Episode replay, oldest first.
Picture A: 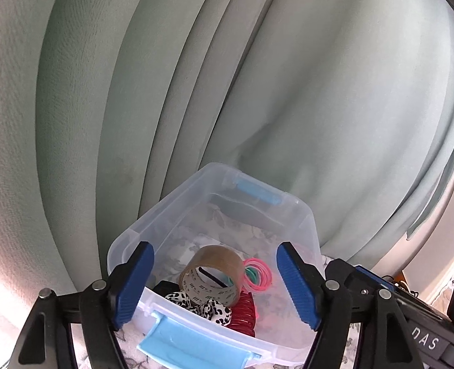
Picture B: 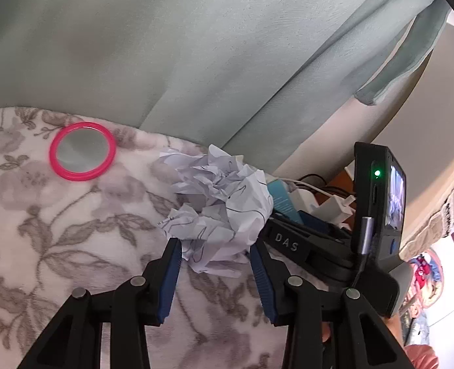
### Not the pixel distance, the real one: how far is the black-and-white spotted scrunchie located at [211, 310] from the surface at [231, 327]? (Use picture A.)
48mm.

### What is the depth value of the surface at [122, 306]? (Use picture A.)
61mm.

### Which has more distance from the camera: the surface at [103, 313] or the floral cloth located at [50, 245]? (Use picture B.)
The floral cloth located at [50, 245].

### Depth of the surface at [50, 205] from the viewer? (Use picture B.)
109mm.

